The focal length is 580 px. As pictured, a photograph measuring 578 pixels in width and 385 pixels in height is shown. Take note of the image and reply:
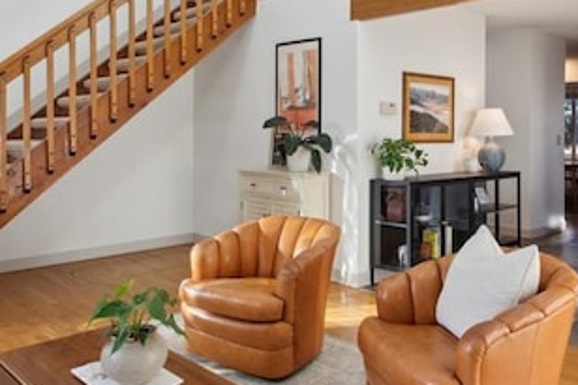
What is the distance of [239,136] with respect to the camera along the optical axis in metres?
6.21

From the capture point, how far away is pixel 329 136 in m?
5.06

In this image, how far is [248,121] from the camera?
608 centimetres

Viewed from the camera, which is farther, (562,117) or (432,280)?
(562,117)

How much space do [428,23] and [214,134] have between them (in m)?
2.67

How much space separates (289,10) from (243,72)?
3.18 ft

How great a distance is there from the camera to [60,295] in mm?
5014

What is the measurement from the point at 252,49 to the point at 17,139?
2.32m

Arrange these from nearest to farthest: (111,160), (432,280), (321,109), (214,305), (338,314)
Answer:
(432,280) < (214,305) < (338,314) < (321,109) < (111,160)

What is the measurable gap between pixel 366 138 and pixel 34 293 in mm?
2987

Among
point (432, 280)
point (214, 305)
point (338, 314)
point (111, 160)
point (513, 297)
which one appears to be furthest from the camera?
point (111, 160)

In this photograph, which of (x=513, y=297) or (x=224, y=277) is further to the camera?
(x=224, y=277)

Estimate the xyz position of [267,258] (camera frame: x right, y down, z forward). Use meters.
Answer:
(-0.12, 0.41, 3.80)

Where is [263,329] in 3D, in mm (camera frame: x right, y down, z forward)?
(-117, 709, 3180)

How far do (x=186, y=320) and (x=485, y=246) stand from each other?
6.02 feet

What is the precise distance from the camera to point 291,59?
17.8ft

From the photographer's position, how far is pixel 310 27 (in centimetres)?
520

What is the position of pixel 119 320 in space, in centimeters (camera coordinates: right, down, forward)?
(-57, 43, 215)

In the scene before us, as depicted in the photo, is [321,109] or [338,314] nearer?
[338,314]

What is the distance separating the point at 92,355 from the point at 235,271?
50.7 inches

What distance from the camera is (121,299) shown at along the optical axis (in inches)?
89.4

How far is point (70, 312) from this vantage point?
4566 millimetres

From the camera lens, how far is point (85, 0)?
607 cm
